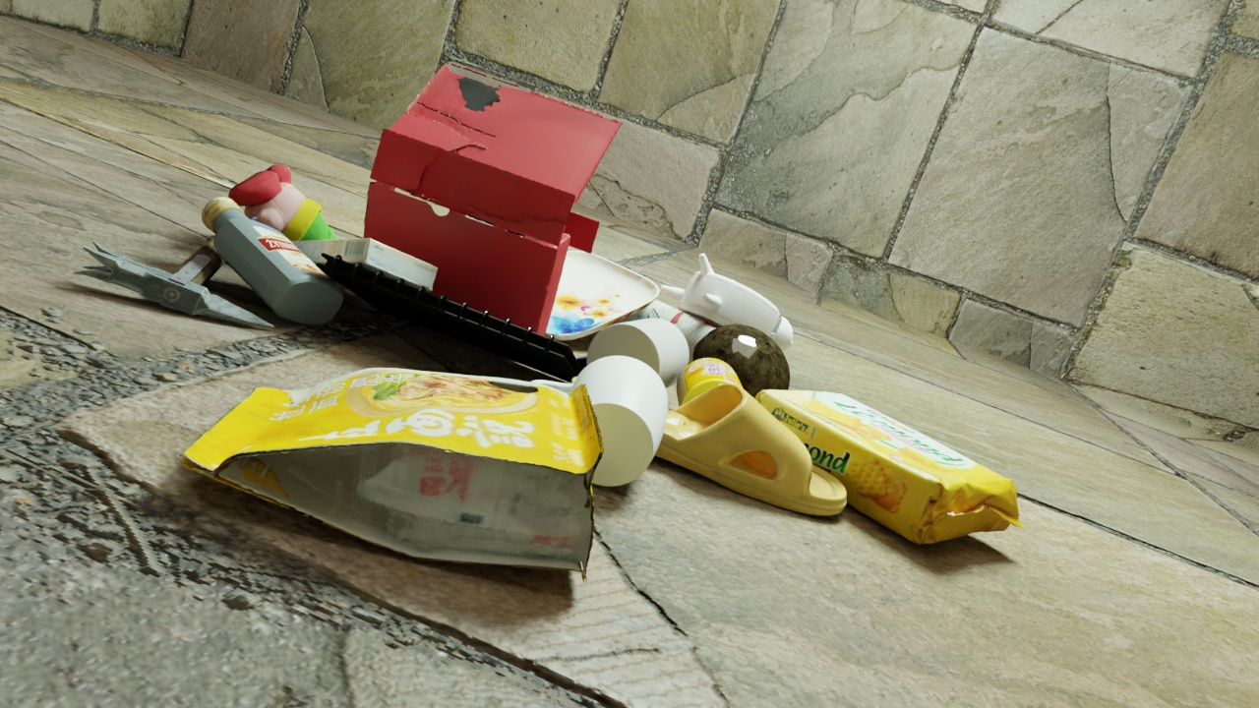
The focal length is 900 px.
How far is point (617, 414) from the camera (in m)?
0.66
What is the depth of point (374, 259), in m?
0.87
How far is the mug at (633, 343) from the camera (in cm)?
94.4
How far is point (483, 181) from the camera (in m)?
0.87
